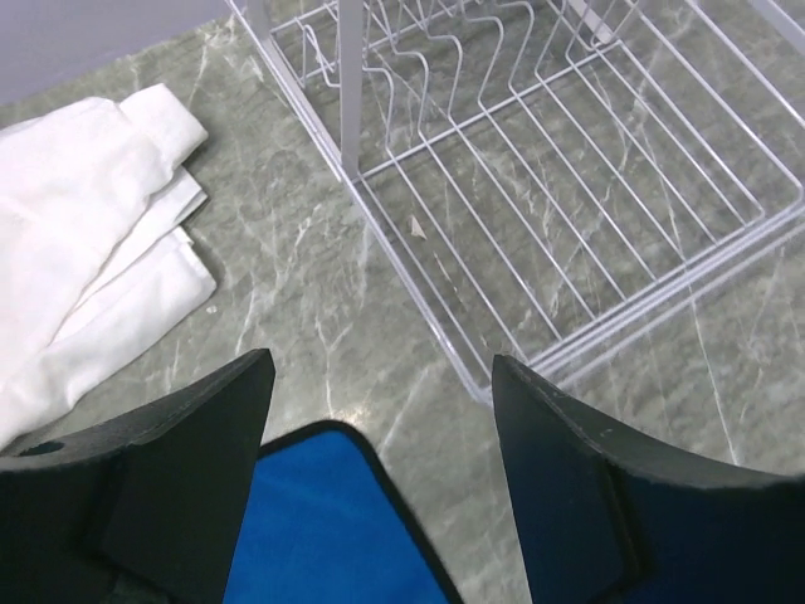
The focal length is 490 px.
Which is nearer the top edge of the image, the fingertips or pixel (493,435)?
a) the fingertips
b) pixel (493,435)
a)
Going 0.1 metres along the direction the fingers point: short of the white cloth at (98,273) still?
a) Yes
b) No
a)
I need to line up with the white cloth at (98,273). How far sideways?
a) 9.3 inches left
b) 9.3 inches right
a)
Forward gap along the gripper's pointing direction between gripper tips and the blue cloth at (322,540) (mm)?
8 millimetres.
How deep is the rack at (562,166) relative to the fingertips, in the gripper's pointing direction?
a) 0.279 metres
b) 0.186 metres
a)
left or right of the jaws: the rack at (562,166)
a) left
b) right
b)
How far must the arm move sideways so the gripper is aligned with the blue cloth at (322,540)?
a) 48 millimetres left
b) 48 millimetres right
a)
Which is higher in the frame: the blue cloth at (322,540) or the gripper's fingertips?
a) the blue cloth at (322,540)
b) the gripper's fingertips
b)
